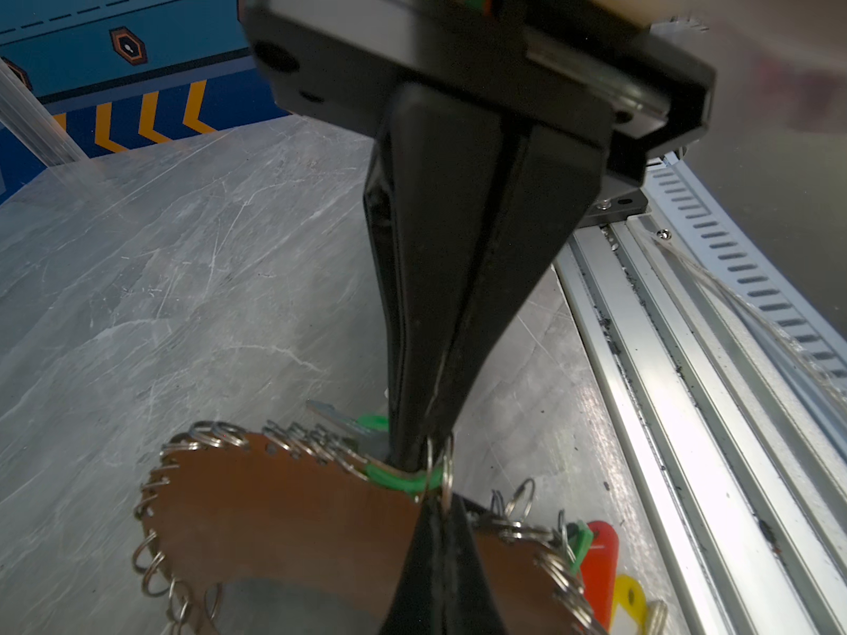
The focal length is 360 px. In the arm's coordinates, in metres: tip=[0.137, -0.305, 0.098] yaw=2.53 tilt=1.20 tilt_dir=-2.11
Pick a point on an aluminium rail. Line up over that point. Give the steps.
Aluminium rail: at (690, 440)
Spot straight below the gripper: (474, 571)
Offset right in the image ≈ 0.113 m
Offset up in the image ≈ 0.049 m
Image right, in the arm's axes = (cos(yaw), sin(yaw)) = (cos(2.53), sin(2.53)) = (-0.819, 0.574)
Image up, in the arm's axes = (-sin(yaw), cos(yaw)) = (-0.574, -0.819)
Move = offset right * image right + offset up * image up = 0.113 * (-0.819, 0.574) + 0.049 * (-0.574, -0.819) = (-0.121, 0.025) m
Target = tip + move = (0.137, -0.305) + (-0.121, 0.025) = (0.016, -0.280) m
Distance to move = sqrt((-0.121)^2 + 0.025^2) = 0.124 m
Already lined up (within 0.02 m)? 0.124 >= 0.02, so no
